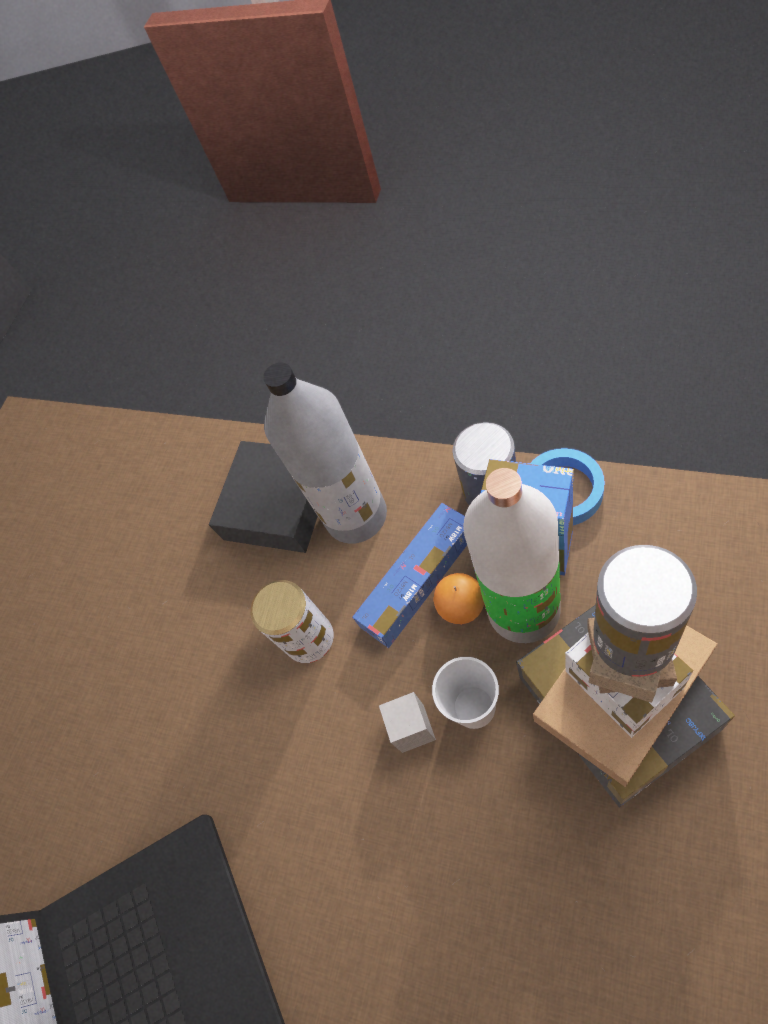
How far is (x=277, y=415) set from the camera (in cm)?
76.7

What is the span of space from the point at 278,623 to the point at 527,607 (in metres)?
0.274

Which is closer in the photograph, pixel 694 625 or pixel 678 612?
pixel 678 612

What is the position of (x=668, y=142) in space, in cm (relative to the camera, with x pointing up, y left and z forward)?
(122.4, -94.2, 243.6)

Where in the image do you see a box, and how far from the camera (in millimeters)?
(413,576), 900 millimeters

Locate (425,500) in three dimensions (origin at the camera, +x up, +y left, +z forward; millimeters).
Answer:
(16, -56, 993)

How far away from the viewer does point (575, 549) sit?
0.914m

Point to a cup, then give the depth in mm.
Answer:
(466, 692), 859 mm

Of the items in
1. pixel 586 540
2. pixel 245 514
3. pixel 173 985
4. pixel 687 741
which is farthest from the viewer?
pixel 245 514

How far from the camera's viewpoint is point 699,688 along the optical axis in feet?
2.433

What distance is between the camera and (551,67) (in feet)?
9.009

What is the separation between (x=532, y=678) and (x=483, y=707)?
0.299 feet

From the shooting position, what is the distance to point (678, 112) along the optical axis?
2490mm

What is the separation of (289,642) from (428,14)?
10.414ft

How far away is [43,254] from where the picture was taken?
114.48 inches

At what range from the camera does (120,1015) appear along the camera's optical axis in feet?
2.542

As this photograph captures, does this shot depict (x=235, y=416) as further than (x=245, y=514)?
Yes

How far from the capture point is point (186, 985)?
77.5cm

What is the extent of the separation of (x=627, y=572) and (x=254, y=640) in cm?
56.5
